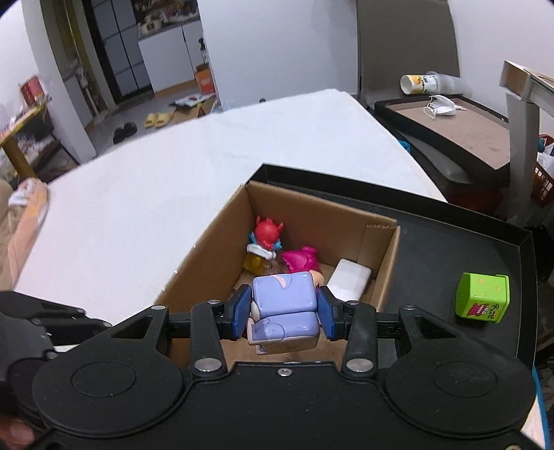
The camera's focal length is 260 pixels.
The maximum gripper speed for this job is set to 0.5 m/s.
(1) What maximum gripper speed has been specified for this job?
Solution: The maximum gripper speed specified for this job is 0.5 m/s.
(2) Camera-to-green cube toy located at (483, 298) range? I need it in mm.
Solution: 187
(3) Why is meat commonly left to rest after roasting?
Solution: Meat is commonly left to rest so that it retains more of its juices when carved.
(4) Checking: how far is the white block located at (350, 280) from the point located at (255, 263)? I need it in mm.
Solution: 99
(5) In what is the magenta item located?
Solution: The magenta item is located in an open brown box.
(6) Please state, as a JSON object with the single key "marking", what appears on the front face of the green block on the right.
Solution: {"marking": "dark printed marks"}
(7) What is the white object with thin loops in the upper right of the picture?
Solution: A face mask
